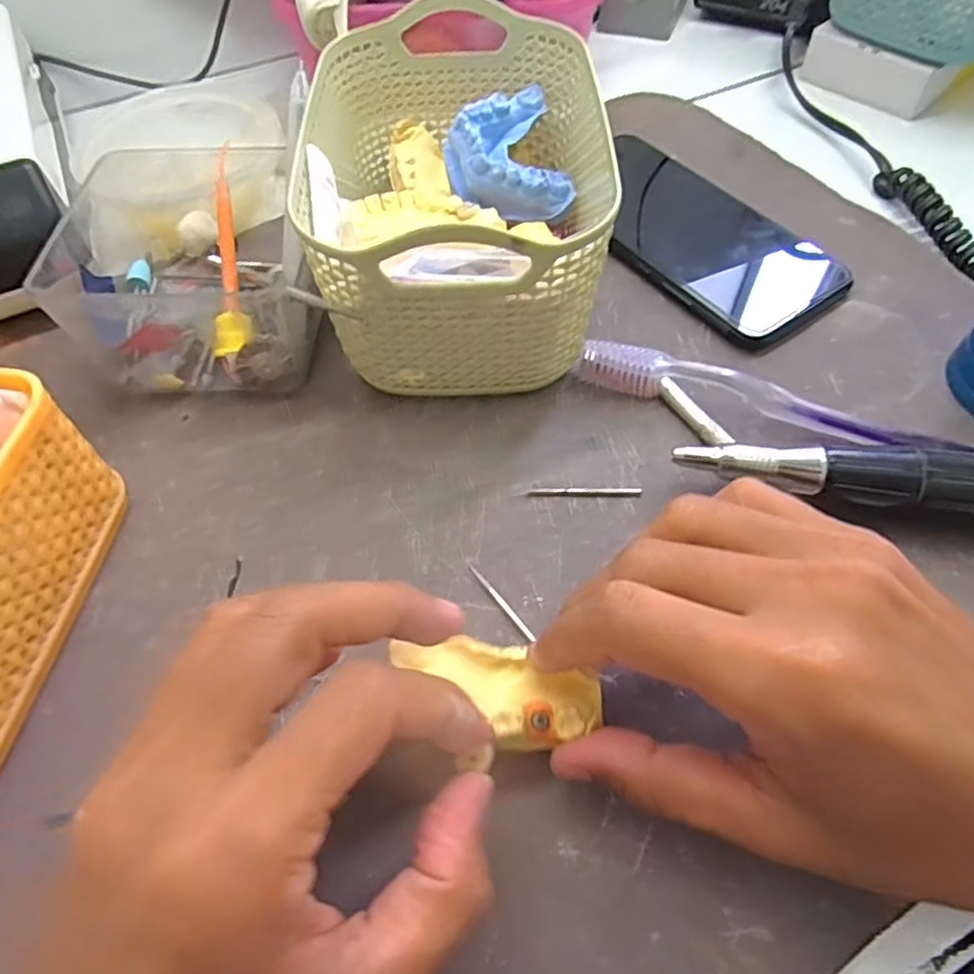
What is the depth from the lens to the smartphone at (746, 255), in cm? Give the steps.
Edge pixels: (614, 140), (853, 284)
True size across the view ≈ 14.1 cm
Apparent size = sqrt((853 - 614)^2 + (284 - 140)^2) = 279 px
Focal length ≈ 660 px
Depth = focal length * true size / apparent size = 660 * 14.1 / 279 = 33.4 cm
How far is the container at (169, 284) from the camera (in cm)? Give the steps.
Edge pixels: (24, 284), (311, 284)
True size across the view ≈ 12.7 cm
Apparent size = 311 - 24 = 287 px
Depth = focal length * true size / apparent size = 660 * 12.7 / 287 = 29.2 cm
